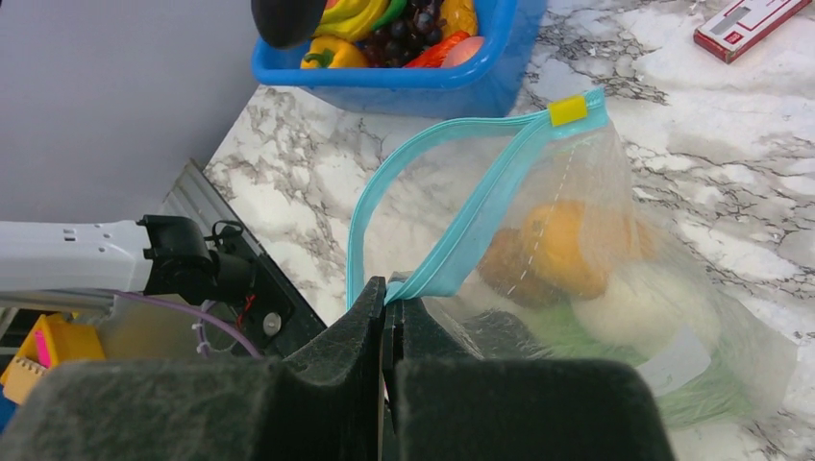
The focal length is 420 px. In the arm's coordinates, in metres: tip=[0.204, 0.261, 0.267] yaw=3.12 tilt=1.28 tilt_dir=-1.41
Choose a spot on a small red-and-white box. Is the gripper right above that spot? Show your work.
Small red-and-white box: at (751, 18)
Going straight down, the gripper lands at: (548, 343)
Gap right in the image: about 0.193 m
Gap up in the image: about 0.238 m
Image right, in the arm's axes = (cos(yaw), sin(yaw)) = (cos(3.12), sin(3.12)) = (-1.000, 0.022)
Image up, in the arm's axes = (-sin(yaw), cos(yaw)) = (-0.022, -1.000)
Move = gap right * image right + gap up * image up = 0.193 * (-1.000, 0.022) + 0.238 * (-0.022, -1.000) = (-0.198, -0.234) m
Target = tip + move = (0.204, 0.261) + (-0.198, -0.234) = (0.006, 0.027) m
Length of the move = sqrt((-0.198)^2 + (-0.234)^2) = 0.307 m
Lined up (within 0.02 m)? 0.307 >= 0.02, so no
